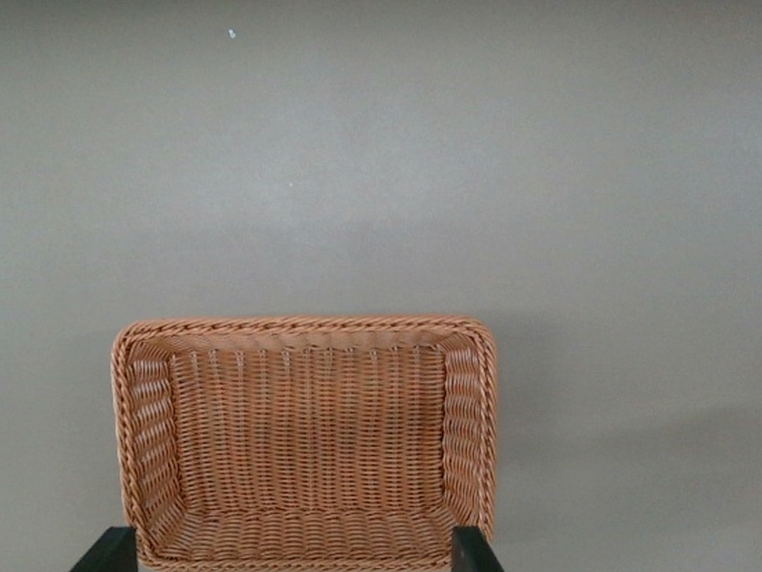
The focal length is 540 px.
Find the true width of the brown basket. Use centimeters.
23.7
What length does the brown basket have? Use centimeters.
33.9
